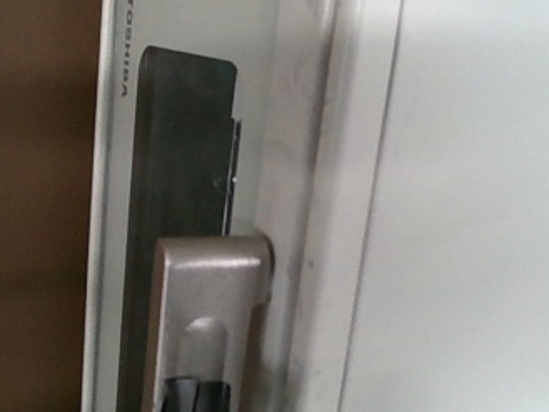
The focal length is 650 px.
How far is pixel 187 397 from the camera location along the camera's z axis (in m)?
0.137

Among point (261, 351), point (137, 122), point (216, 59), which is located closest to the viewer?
point (261, 351)

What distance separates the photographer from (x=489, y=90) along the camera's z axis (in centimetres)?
15.5

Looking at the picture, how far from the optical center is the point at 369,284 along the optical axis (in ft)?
0.502

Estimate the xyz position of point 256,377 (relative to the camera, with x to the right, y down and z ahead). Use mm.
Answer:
(-5, 43, 162)

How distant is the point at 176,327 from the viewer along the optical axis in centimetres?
15.1

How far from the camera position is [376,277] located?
6.04 inches

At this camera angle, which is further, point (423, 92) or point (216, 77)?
point (216, 77)

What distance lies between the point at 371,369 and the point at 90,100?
0.211 m

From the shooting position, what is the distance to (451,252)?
0.165 meters

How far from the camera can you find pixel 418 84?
0.144 metres

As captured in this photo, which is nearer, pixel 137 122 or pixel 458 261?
pixel 458 261

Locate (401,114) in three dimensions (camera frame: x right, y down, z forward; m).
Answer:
(0.028, -0.020, 0.144)

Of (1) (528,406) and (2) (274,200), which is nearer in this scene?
(2) (274,200)

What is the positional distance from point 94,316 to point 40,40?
0.444 feet

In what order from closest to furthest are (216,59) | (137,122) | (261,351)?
(261,351) → (216,59) → (137,122)

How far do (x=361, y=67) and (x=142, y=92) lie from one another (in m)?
0.128

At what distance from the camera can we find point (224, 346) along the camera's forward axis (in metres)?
0.156

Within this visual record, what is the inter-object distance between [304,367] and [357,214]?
38 millimetres

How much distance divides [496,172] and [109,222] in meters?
0.181

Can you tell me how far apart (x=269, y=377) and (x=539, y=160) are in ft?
0.297

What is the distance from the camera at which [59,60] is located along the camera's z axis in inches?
11.80

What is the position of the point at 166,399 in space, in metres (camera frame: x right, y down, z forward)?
(-0.023, 0.041, 0.137)
